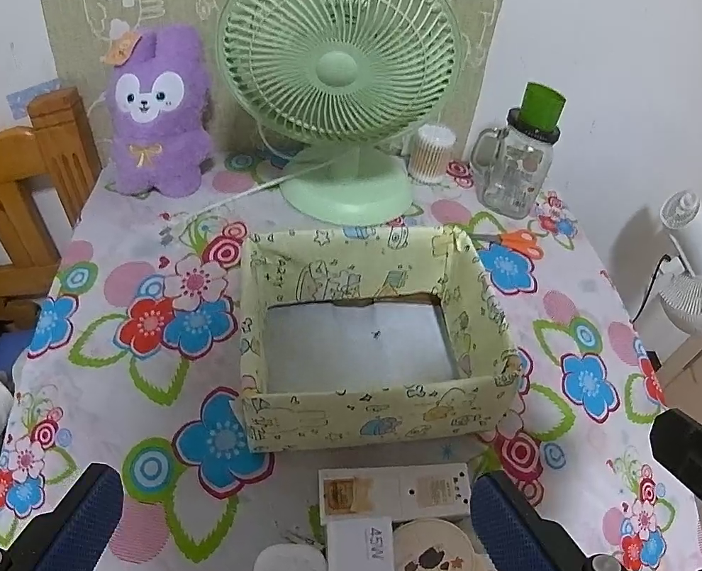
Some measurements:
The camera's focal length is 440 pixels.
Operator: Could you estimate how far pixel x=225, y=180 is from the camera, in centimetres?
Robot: 56.3 centimetres
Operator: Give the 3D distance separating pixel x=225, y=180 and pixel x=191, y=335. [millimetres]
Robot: 257 millimetres
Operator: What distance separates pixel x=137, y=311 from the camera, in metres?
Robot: 0.403 metres
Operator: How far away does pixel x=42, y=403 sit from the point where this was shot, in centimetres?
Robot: 31.8 centimetres
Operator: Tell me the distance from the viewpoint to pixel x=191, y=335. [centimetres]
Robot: 39.2 centimetres
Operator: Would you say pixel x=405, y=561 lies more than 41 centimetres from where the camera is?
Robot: No
